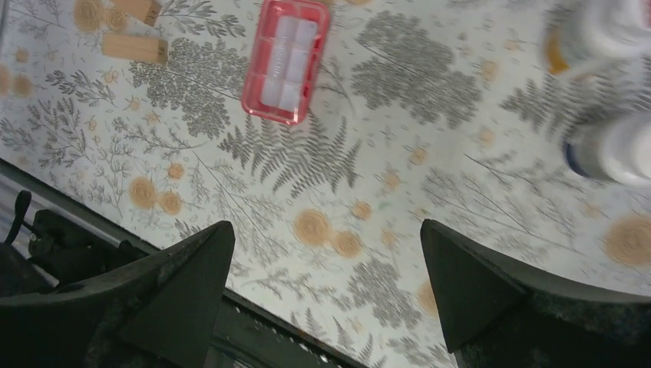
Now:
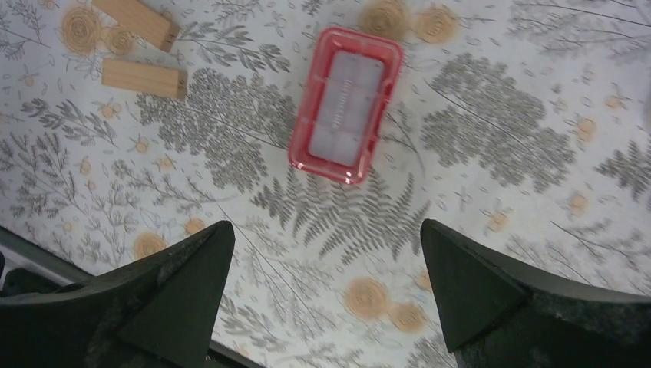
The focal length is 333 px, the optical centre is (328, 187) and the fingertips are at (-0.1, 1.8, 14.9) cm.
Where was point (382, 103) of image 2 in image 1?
[313, 55]
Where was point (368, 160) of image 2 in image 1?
[306, 105]
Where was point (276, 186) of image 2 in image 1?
[237, 133]
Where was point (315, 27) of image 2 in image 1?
out of view
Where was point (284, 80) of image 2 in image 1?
[241, 44]
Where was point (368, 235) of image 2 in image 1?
[311, 172]
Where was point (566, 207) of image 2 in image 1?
[477, 140]
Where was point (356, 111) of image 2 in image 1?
[295, 65]
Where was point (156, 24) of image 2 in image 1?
[141, 3]
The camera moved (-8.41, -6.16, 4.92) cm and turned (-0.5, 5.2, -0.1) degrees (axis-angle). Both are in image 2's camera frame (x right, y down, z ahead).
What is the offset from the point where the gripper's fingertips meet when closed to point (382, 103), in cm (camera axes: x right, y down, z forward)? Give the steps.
Same point in image 1: (313, 55)
Lens distortion: small
With the camera's turn undone = (313, 55) rotated by (0.5, -5.2, 0.1) degrees = (283, 50)
Disparity in x = 283 - 382 = -99 px
Pixels from centre = 283 - 328 = -45 px
Depth = (focal length × move right - pixels from centre × move ahead) / disparity = (333 × (-8.41) - (-45) × 4.92) / (-99) = (-2800.53 - (-221.4)) / (-99) = -2579.13 / (-99) = 26.1 cm
Right of the camera = (x - centre x) × depth / focal length = (382 - 328) × 26.1 / 333 = 4.2 cm
Down from the camera = (y - centre y) × depth / focal length = (103 - 187) × 26.1 / 333 = -6.6 cm
From the fingertips = (right, down, depth) - fingertips = (4.2, -6.6, 26.1) - (-0.1, 1.8, 14.9) = (4.3, -8.4, 11.2) cm
If I closed now, would that point be between the fingertips? no
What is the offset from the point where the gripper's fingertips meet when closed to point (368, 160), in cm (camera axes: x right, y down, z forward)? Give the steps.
Same point in image 1: (306, 105)
Lens distortion: small
With the camera's turn undone = (306, 105) rotated by (0.5, -5.2, 0.1) degrees = (275, 101)
Disparity in x = 275 - 368 = -93 px
Pixels from centre = 275 - 328 = -53 px
Depth = (focal length × move right - pixels from centre × move ahead) / disparity = (333 × (-8.41) - (-53) × 4.92) / (-93) = (-2800.53 - (-260.76)) / (-93) = -2539.77 / (-93) = 27.3 cm
Right of the camera = (x - centre x) × depth / focal length = (368 - 328) × 27.3 / 333 = 3.3 cm
Down from the camera = (y - centre y) × depth / focal length = (160 - 187) × 27.3 / 333 = -2.2 cm
From the fingertips = (right, down, depth) - fingertips = (3.3, -2.2, 27.3) - (-0.1, 1.8, 14.9) = (3.4, -4.0, 12.4) cm
If I closed now, would that point be between the fingertips? no
